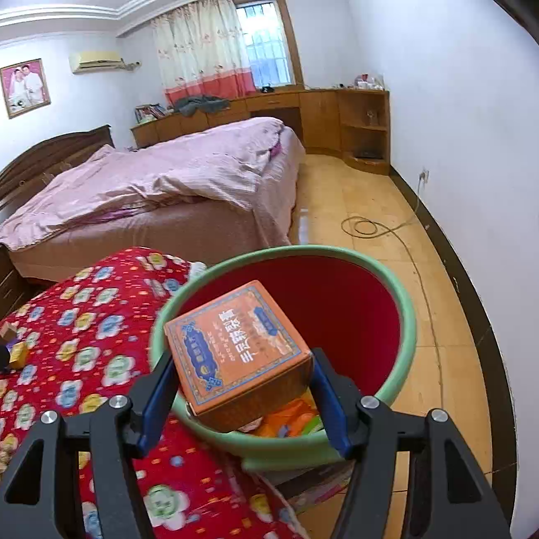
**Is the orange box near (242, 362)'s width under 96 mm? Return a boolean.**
true

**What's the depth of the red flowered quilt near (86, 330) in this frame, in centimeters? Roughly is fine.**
Somewhere near 29 cm.

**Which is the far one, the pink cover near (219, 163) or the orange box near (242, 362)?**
The pink cover is further away.

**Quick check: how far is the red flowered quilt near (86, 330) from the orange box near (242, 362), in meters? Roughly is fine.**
About 0.29 m.

